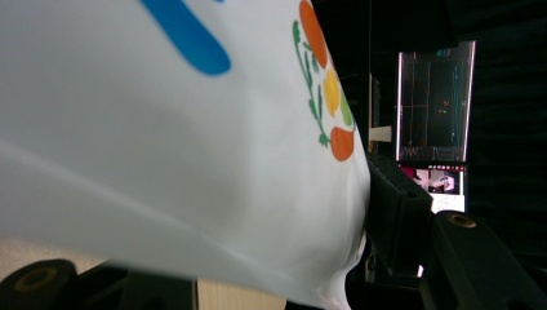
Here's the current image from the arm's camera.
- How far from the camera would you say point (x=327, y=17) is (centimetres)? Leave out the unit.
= 166.6
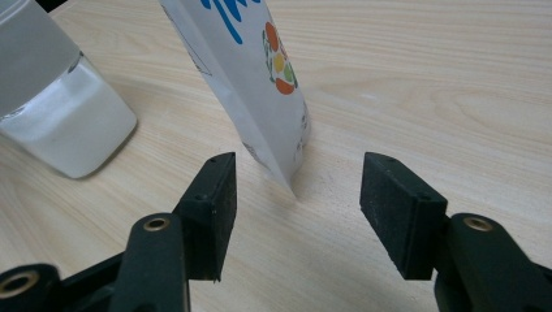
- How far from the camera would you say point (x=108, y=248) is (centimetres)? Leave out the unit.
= 17.2
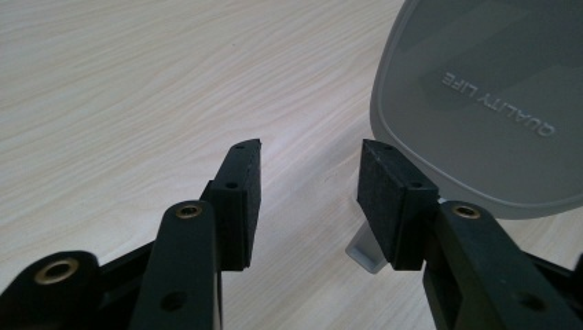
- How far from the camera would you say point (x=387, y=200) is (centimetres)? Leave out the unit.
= 8.8
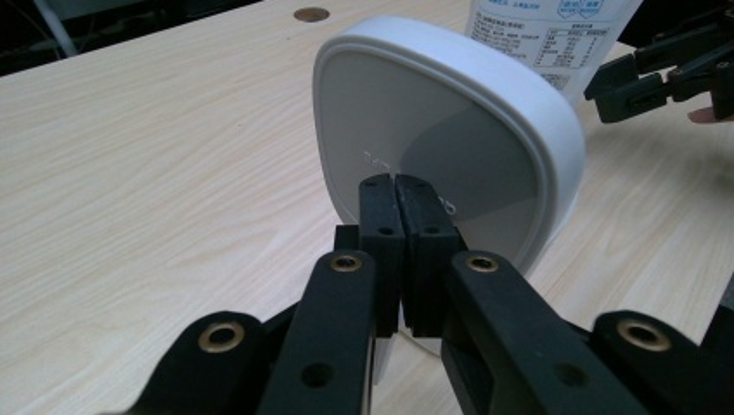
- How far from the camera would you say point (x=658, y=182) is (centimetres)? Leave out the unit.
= 31.3
